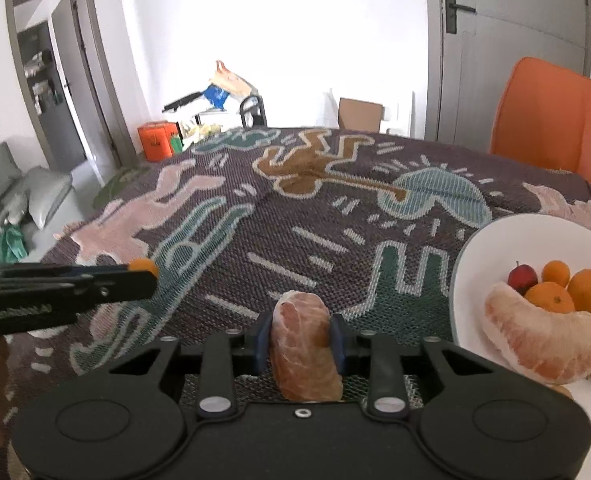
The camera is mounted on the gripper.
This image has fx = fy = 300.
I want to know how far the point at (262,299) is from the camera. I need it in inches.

Depth: 8.1 inches.

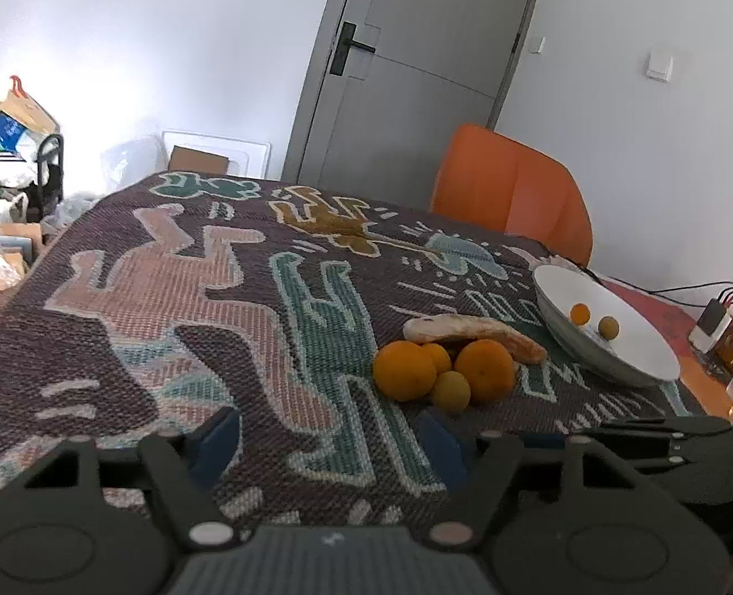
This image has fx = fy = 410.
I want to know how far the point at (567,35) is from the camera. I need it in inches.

Depth: 50.1 inches.

